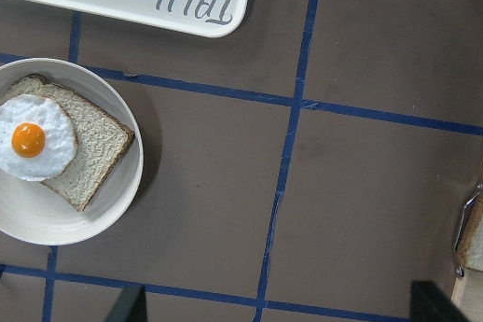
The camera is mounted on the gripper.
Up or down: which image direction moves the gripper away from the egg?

down

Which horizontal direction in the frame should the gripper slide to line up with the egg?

left

